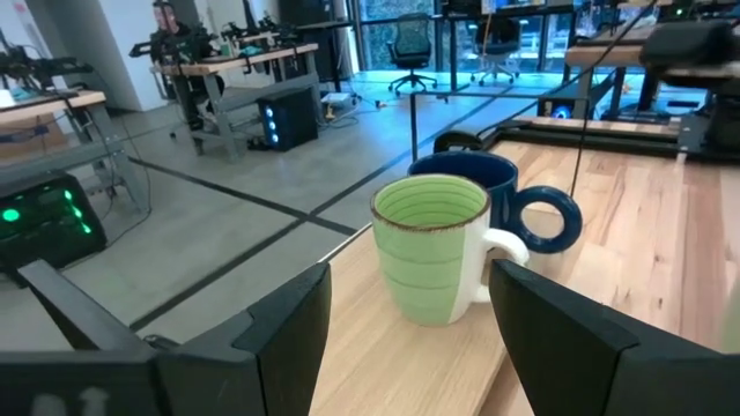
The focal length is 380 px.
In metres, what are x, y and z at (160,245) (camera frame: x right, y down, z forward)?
(-1.338, 0.209, 2.331)

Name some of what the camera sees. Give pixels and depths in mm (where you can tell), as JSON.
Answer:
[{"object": "green mug", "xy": [434, 250], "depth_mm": 254}, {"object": "blue mug", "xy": [497, 190]}]

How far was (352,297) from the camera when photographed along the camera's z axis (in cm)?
35.1

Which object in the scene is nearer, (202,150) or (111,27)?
(202,150)

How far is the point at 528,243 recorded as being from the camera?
35.9 centimetres

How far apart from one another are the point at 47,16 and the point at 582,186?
6.57 metres

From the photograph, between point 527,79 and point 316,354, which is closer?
point 316,354

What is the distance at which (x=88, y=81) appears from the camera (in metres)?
2.65

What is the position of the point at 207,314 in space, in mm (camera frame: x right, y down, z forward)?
(-768, 475, 1723)

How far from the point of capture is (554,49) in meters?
4.53

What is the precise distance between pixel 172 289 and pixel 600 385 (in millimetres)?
2178

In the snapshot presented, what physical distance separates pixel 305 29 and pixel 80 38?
325.3 cm

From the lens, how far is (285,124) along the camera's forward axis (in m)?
3.57

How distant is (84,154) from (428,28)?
4.17 meters

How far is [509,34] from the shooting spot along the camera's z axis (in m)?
4.63

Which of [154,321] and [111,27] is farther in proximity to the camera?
[111,27]

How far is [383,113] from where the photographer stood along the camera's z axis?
455.1 centimetres

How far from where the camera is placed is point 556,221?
51.5 centimetres
